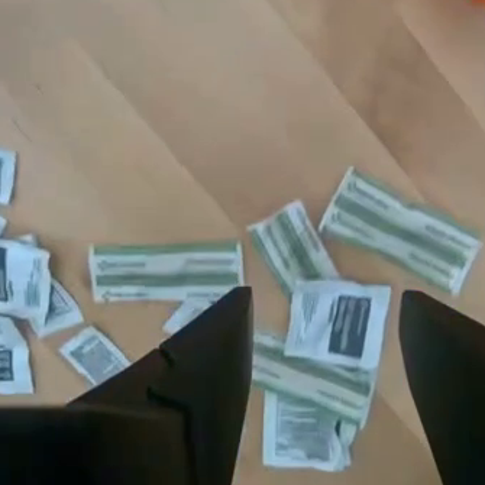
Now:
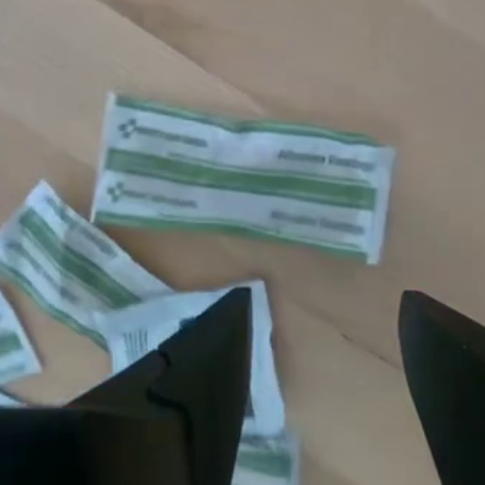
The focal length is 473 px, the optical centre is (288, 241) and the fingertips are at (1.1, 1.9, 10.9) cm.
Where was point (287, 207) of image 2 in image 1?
[418, 253]
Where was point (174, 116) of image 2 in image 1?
[379, 189]
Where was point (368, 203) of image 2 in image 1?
[460, 264]
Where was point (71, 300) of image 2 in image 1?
[286, 267]
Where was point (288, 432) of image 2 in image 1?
[374, 372]
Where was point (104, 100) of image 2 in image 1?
[346, 169]
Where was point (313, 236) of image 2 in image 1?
[427, 272]
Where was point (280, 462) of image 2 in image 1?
[363, 388]
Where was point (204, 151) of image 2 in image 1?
[387, 211]
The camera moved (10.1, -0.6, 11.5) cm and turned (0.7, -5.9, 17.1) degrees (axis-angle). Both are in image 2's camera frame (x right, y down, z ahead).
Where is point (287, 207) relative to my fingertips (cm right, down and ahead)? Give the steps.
Match in image 1: (418, 253)
Lens distortion: small
Corrected for the turn = (418, 253) rotated by (-0.7, 5.9, -17.1) degrees = (470, 212)
Shift in x = 470 − 287 = 183 px
Pixels from centre = 470 − 288 = 182 px
Depth = (focal length × move right − pixels from centre × move ahead) ÷ shift = (473 × 10.1 − 182 × 11.5) ÷ 183 = (4777.3 − 2093) ÷ 183 = 2684.3 ÷ 183 = 14.7 cm
Right of the camera = (x − centre x) × depth ÷ focal length = (287 − 288) × 14.7 ÷ 473 = 0.0 cm
Down from the camera = (y − centre y) × depth ÷ focal length = (207 − 241) × 14.7 ÷ 473 = -1.1 cm
Offset = (right, down, depth) − fingertips = (0.0, -1.1, 14.7) − (1.1, 1.9, 10.9) = (-1.1, -3.0, 3.8) cm
Would the fingertips close on that exact spot? no
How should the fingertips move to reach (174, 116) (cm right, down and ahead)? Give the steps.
Match in image 1: (379, 189)
Lens distortion: small
Corrected for the turn = (379, 189) rotated by (-0.7, 5.9, -17.1) degrees = (411, 161)
Shift in x = 411 − 174 = 237 px
Pixels from centre = 411 − 288 = 123 px
Depth = (focal length × move right − pixels from centre × move ahead) ÷ shift = (473 × 10.1 − 123 × 11.5) ÷ 237 = (4777.3 − 1414.5) ÷ 237 = 3362.8 ÷ 237 = 14.2 cm
Right of the camera = (x − centre x) × depth ÷ focal length = (174 − 288) × 14.2 ÷ 473 = -3.4 cm
Down from the camera = (y − centre y) × depth ÷ focal length = (116 − 241) × 14.2 ÷ 473 = -3.8 cm
Offset = (right, down, depth) − fingertips = (-3.4, -3.8, 14.2) − (1.1, 1.9, 10.9) = (-4.5, -5.7, 3.3) cm
Would the fingertips close on that exact spot? no
